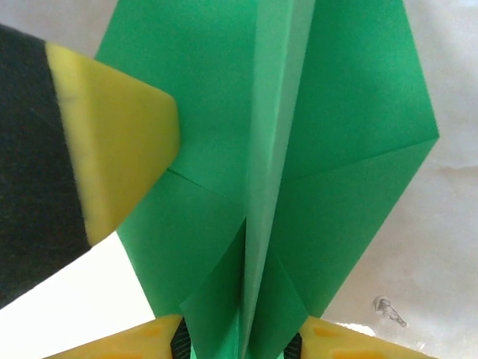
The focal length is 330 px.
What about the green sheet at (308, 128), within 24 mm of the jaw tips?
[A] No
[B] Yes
A

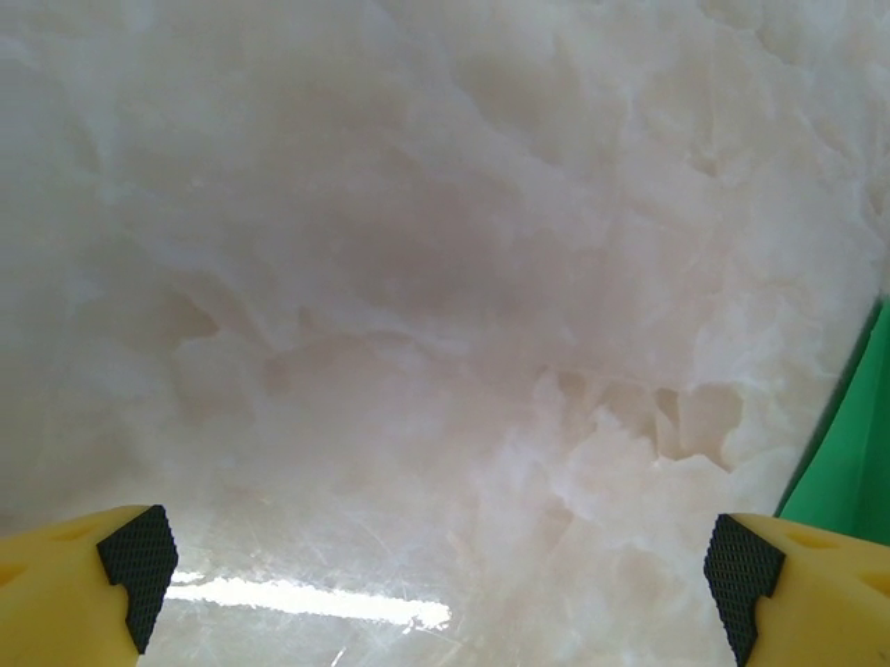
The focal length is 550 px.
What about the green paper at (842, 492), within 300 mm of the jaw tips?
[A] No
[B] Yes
B

